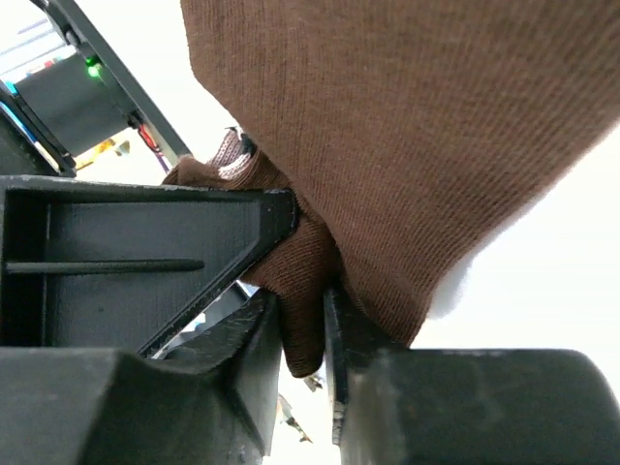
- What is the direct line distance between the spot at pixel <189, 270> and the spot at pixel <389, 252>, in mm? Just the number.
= 61
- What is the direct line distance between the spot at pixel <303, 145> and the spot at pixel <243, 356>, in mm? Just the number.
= 55
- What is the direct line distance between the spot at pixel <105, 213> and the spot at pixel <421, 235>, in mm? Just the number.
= 93
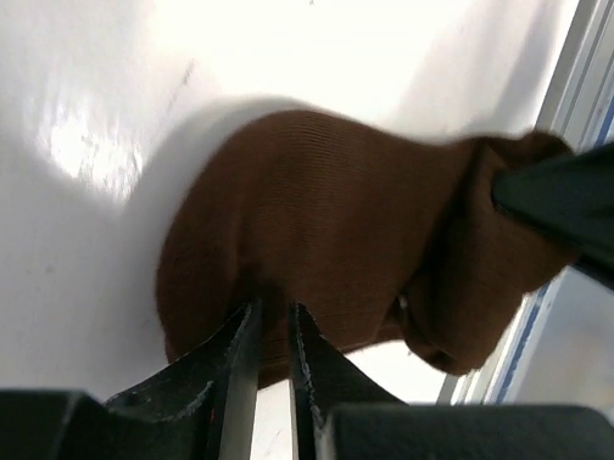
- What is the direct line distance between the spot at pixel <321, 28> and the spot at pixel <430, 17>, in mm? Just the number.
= 50
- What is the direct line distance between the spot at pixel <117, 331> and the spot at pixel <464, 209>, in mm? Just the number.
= 137
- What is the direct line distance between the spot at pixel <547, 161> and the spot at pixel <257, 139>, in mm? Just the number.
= 117
